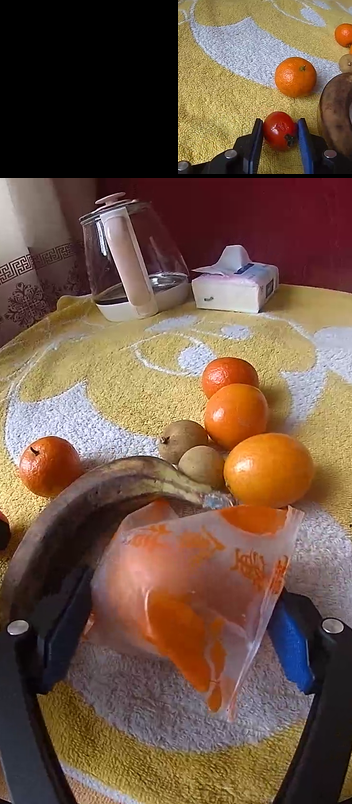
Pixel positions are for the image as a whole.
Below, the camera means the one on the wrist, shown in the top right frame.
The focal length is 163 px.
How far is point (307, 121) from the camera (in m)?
0.148
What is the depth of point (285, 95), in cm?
16.1
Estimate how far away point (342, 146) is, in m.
0.112
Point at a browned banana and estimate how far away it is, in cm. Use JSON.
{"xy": [337, 108], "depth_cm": 13.3}
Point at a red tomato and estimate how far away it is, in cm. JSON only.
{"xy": [280, 130], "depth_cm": 10.9}
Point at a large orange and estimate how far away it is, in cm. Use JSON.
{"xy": [295, 77], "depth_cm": 14.1}
